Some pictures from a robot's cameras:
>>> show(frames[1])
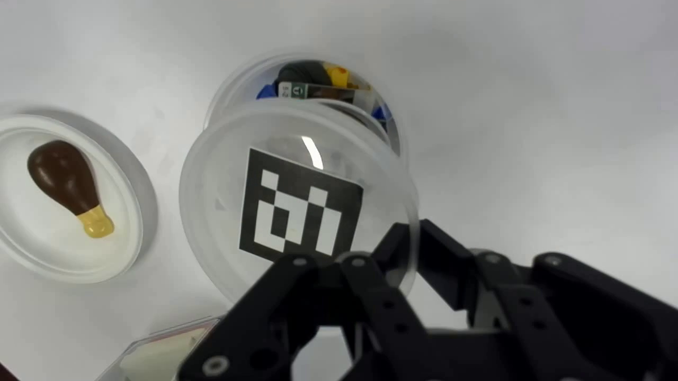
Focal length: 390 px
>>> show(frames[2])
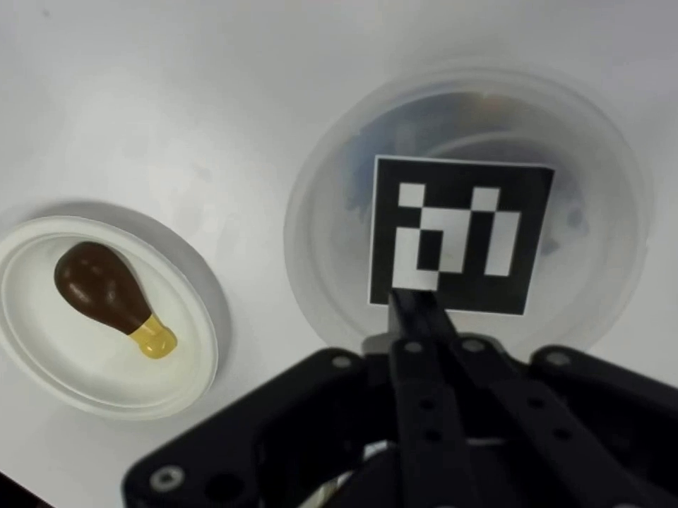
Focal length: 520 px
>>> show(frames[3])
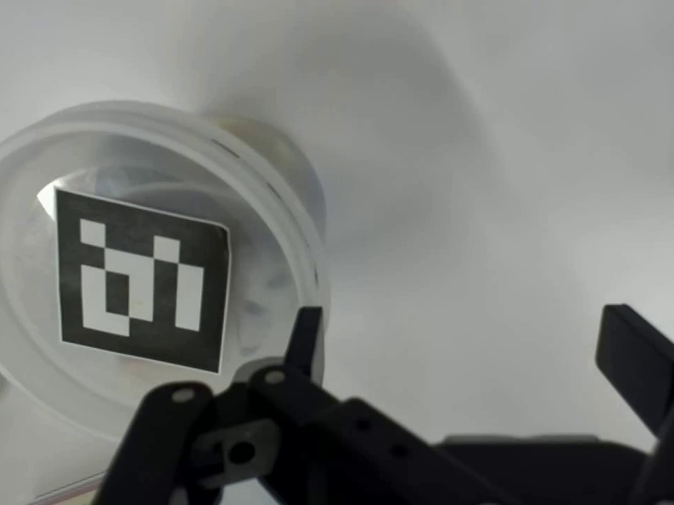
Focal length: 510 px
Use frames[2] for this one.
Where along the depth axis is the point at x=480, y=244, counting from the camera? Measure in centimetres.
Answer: 17.9
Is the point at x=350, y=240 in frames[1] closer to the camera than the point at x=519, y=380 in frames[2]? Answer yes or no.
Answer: no
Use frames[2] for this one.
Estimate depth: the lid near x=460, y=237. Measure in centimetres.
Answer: 17.9
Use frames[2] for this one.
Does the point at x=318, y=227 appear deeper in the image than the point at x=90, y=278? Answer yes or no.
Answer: no
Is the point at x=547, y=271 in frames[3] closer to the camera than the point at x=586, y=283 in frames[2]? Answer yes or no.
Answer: no
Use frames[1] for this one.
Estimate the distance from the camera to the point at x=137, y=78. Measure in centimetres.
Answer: 28.7
